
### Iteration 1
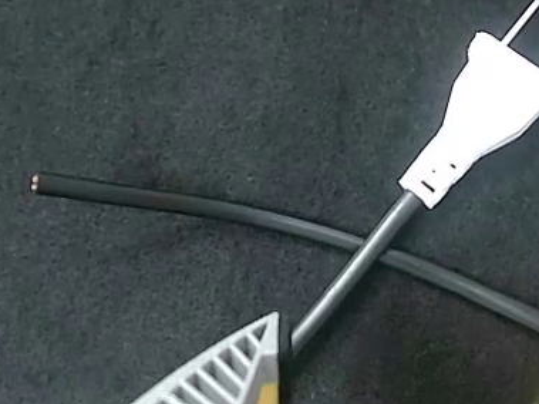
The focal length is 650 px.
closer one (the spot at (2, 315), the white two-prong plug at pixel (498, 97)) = white two-prong plug at pixel (498, 97)
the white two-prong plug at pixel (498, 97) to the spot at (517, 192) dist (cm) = 2.2
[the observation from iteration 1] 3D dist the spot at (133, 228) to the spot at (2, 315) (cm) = 3.9

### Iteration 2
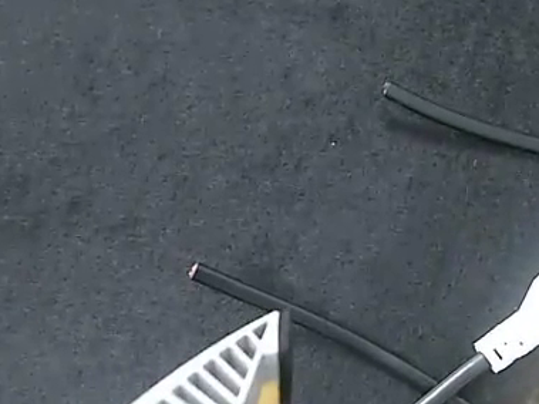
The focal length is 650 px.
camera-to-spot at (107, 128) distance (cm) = 21.9
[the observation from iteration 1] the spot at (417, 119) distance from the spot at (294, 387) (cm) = 6.9
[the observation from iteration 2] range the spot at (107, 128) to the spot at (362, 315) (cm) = 10.3
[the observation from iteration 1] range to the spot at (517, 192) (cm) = 14.4
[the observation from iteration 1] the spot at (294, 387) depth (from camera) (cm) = 14.7
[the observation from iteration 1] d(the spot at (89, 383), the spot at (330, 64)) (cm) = 9.6
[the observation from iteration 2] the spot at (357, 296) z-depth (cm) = 18.8
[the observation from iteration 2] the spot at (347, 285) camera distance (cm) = 19.0
